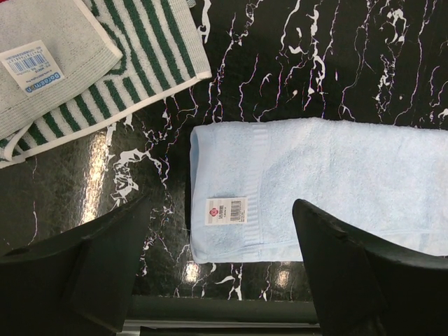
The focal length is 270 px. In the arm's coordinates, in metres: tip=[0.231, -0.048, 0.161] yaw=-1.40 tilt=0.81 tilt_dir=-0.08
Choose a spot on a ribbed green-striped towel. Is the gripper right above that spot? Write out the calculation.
Ribbed green-striped towel: at (150, 49)
Going straight down, the gripper lands at: (186, 175)
Gap right in the picture ≈ -0.036 m
Gap up in the picture ≈ 0.127 m
Picture right, in the arm's axes = (cos(yaw), sin(yaw)) = (cos(-1.40), sin(-1.40)) = (0.170, -0.985)
Picture up, in the arm's axes = (-sin(yaw), cos(yaw)) = (0.985, 0.170)
Move = gap right * picture right + gap up * picture up = -0.036 * (0.170, -0.985) + 0.127 * (0.985, 0.170) = (0.119, 0.057) m
New position = tip + move = (0.231, -0.048) + (0.119, 0.057) = (0.350, 0.009) m
Length of the move = sqrt(0.119^2 + 0.057^2) = 0.132 m
Lined up (within 0.02 m)? 0.132 >= 0.02, so no
